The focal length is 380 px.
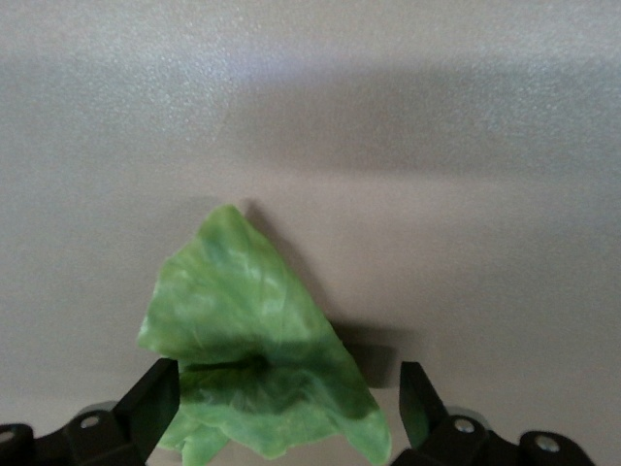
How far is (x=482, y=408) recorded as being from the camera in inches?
6.14

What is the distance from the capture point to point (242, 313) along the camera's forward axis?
12.5 centimetres

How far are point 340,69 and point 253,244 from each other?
0.198 feet

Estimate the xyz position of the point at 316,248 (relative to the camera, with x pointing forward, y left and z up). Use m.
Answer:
(0.136, -0.001, -0.004)

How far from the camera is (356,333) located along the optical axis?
148mm

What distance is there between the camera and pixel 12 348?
0.530 ft

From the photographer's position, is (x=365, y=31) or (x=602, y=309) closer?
(x=365, y=31)

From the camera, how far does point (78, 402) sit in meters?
0.170

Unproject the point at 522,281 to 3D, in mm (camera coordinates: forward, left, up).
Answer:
(135, -75, -16)

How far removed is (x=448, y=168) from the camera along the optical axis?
4.83 inches

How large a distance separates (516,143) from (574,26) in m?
0.034

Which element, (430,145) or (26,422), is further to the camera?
(26,422)

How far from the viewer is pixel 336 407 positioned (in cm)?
13.9

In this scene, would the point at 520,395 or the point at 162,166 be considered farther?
the point at 520,395

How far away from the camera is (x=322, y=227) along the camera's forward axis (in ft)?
0.436

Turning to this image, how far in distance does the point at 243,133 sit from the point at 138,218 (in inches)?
2.00

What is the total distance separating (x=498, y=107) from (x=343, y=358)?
9.7 centimetres

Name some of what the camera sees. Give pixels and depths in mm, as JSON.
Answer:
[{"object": "lettuce", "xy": [258, 340], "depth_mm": 131}]
